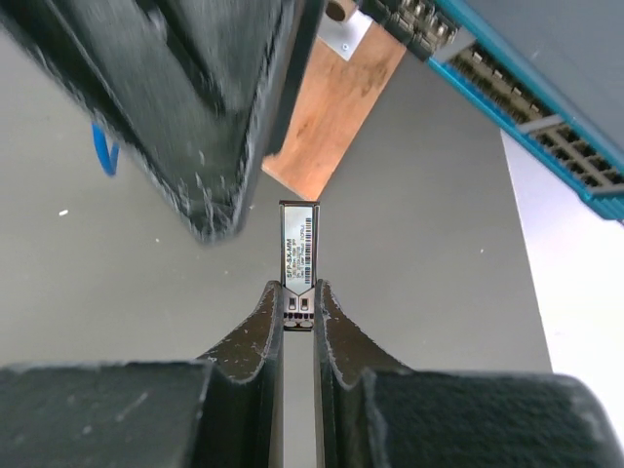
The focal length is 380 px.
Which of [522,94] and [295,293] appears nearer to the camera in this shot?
[295,293]

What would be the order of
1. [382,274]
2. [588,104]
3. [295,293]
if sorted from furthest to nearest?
[382,274], [588,104], [295,293]

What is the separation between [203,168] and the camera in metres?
0.09

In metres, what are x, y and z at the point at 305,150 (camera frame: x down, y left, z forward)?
(-0.101, 0.007, 0.448)

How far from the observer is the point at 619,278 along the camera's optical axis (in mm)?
483

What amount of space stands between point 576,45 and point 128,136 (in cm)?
20.9

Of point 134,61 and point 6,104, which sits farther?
point 6,104

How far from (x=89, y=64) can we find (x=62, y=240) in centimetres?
35.7

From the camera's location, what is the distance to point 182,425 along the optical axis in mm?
36

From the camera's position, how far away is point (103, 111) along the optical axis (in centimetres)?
8.0

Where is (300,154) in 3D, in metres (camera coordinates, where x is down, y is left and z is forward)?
(-0.096, 0.013, 0.446)

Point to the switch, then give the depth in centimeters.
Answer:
[565,49], 18.1 centimeters

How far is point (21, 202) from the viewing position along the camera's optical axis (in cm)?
35.8

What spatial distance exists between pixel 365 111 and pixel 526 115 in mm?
290

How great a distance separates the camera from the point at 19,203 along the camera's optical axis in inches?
14.07

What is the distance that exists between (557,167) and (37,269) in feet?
1.44

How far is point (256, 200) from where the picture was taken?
1.437 ft

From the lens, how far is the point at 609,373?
531 mm
